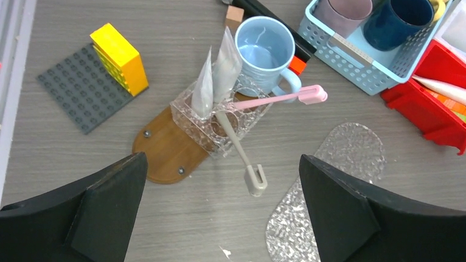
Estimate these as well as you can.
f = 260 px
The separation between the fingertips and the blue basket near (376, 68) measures 411 millimetres.
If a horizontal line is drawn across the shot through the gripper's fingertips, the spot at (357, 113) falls above it.
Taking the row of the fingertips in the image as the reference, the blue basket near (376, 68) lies above it.
